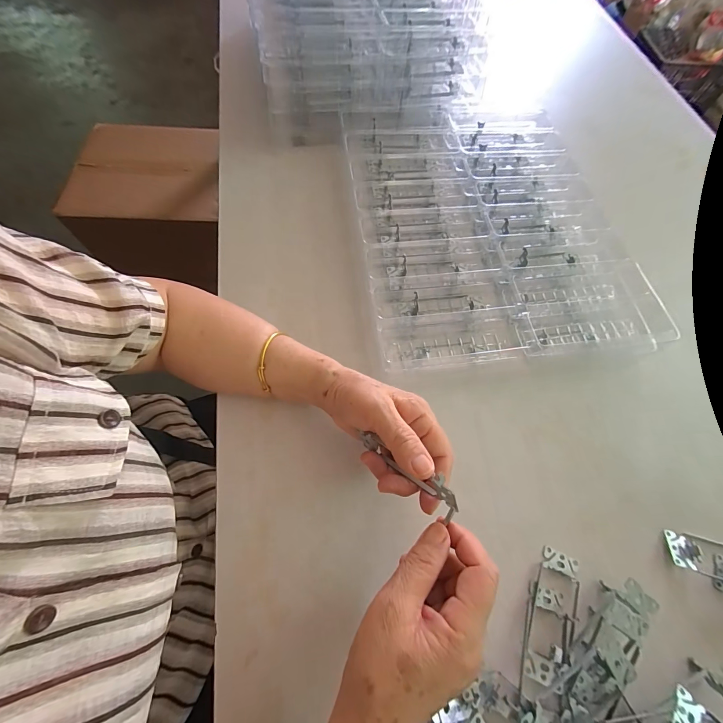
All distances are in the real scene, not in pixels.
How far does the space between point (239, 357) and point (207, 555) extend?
0.718 ft

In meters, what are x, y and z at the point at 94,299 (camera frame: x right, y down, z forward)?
(-0.207, -0.048, 0.258)

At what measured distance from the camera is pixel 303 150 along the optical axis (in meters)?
0.55

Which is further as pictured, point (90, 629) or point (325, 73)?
point (325, 73)

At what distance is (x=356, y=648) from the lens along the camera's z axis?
21.2 cm

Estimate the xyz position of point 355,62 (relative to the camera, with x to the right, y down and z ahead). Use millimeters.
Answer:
(-8, -426, 475)

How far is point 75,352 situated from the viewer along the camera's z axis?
0.24 metres

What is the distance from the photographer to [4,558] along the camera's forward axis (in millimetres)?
167

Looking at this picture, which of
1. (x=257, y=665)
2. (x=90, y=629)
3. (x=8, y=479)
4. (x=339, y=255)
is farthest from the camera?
(x=339, y=255)

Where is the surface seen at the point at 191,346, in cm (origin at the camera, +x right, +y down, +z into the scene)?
(-17.4, -1.5, 34.1)

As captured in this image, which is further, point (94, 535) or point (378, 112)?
point (378, 112)

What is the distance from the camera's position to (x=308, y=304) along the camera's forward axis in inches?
17.49

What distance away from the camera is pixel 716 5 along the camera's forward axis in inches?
58.50

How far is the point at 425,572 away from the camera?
23.1cm

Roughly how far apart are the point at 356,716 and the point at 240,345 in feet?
0.95

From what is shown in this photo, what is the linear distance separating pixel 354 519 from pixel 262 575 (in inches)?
3.85

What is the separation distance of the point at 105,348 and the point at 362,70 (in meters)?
0.51

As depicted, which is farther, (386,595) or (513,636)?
(513,636)

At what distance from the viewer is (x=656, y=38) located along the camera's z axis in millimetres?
1571

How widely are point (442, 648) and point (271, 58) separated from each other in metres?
0.65

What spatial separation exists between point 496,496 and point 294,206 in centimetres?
48.8

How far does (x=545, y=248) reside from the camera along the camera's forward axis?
44.2 cm

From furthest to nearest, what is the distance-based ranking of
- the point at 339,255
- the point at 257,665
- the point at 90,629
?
the point at 339,255
the point at 257,665
the point at 90,629
